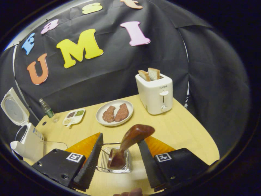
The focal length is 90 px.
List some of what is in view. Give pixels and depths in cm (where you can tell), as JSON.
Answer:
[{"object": "wooden spoon", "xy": [128, 143]}, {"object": "wire chopstick holder", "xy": [114, 160]}, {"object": "toaster", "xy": [154, 94], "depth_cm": 32.3}]

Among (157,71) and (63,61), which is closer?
(157,71)

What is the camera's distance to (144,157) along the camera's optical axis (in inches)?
3.38

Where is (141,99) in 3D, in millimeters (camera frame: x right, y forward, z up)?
(62, 466, -7)

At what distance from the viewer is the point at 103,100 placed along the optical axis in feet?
2.318

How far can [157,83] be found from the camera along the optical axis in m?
0.314

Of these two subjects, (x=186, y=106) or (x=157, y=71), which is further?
(x=186, y=106)

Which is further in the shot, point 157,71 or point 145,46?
point 145,46

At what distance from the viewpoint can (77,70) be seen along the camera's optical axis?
564mm

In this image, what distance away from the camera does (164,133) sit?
28.2 centimetres

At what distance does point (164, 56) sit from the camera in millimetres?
623

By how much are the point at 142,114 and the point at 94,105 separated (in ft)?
1.167

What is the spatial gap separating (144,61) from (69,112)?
2.426ft

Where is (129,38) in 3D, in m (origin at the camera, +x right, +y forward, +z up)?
(0.011, 0.530, 0.521)

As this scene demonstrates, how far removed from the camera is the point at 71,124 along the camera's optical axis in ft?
1.321

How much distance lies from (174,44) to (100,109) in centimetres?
85.9

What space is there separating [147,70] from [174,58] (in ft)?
1.024

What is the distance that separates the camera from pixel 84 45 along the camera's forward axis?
489mm
